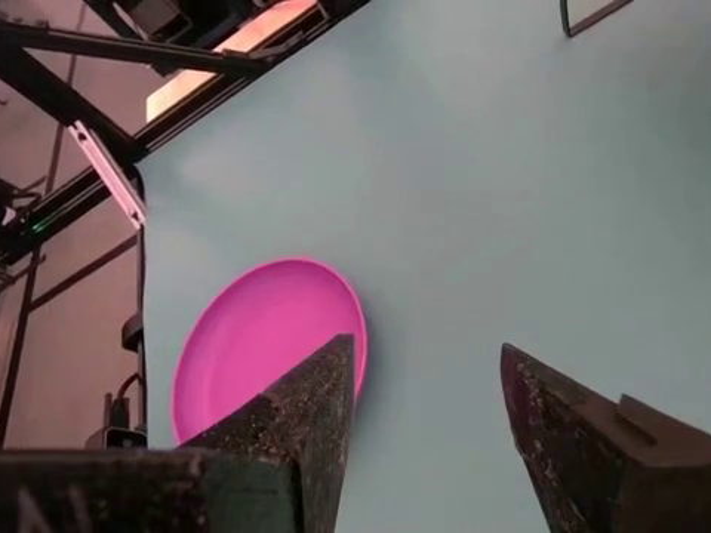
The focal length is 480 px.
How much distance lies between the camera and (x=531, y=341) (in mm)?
332

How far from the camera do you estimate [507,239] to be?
1.238 feet

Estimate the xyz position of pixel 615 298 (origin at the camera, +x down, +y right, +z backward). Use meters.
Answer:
(0.022, 0.177, -0.318)

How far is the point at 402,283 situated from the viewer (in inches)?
15.93

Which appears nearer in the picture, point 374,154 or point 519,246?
point 519,246

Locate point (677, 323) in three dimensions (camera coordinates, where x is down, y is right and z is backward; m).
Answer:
(0.036, 0.205, -0.294)

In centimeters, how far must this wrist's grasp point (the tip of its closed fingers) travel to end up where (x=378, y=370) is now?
27.7

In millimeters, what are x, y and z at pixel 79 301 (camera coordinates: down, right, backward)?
(160, -1265, -2239)

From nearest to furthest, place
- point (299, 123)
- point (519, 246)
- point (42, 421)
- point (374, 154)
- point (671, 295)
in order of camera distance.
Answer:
point (671, 295) < point (519, 246) < point (374, 154) < point (299, 123) < point (42, 421)

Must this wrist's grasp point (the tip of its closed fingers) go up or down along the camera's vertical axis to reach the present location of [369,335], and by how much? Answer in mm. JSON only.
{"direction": "down", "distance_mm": 38}

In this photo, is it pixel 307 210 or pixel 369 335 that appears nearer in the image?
pixel 369 335

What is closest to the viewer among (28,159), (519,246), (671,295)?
(671,295)

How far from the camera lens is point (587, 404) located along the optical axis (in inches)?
2.74

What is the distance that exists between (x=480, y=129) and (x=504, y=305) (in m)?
0.180

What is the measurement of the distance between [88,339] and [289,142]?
1.887 metres

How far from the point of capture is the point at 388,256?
0.424 m

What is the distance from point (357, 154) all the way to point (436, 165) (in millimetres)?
95

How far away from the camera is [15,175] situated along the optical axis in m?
3.227

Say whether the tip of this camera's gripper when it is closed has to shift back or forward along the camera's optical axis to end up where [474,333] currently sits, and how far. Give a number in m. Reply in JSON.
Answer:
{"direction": "forward", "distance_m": 0.245}

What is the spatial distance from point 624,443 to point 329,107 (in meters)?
0.550

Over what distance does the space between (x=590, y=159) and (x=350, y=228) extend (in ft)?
0.710

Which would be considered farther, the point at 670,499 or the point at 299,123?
the point at 299,123

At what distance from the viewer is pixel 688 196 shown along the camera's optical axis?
1.073 feet

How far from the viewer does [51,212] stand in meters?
0.767

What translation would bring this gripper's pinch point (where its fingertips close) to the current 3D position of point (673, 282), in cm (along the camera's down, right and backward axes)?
(-0.9, 19.5, -19.8)

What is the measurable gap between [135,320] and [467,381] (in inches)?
15.55

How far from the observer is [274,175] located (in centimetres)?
55.3
